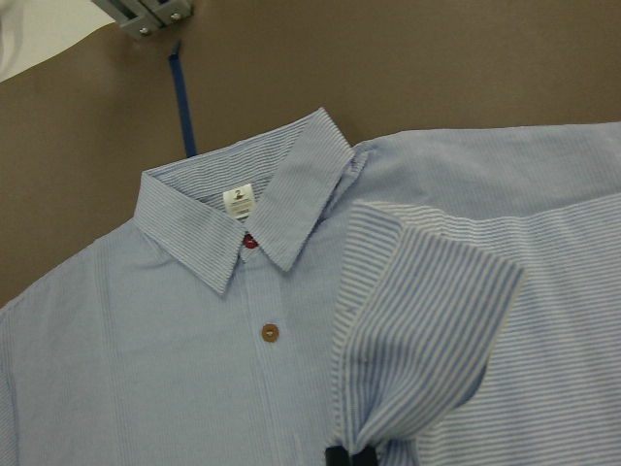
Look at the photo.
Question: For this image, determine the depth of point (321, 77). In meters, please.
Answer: 0.354 m

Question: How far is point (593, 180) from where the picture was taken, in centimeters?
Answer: 27.6 cm

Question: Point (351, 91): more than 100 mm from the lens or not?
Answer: yes

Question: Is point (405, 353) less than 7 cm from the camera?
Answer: no

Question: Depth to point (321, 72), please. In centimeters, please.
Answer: 35.5 cm

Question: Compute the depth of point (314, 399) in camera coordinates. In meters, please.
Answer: 0.303 m

